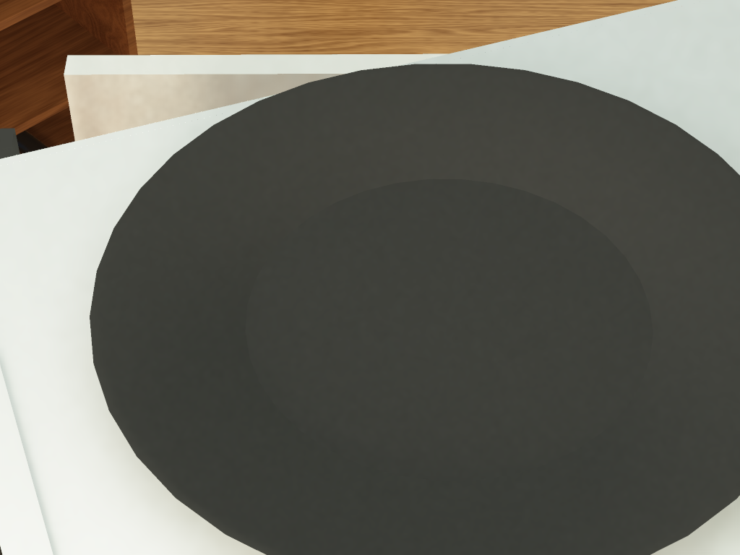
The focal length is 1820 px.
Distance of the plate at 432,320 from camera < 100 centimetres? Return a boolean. True
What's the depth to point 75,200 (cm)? 67 centimetres.
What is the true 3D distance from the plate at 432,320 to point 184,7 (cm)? 222 centimetres.
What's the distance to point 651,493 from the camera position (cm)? 56 centimetres.
